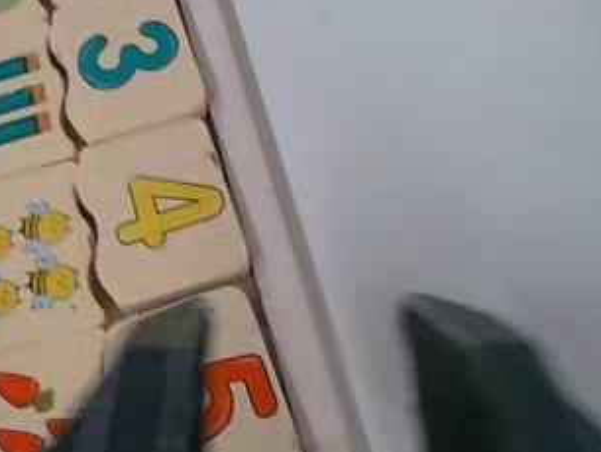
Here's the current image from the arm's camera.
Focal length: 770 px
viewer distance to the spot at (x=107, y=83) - 6 in
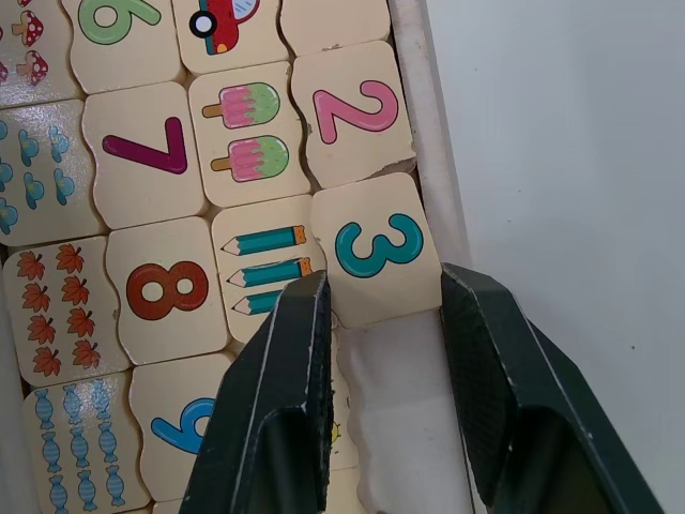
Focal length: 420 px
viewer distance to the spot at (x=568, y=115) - 5 in
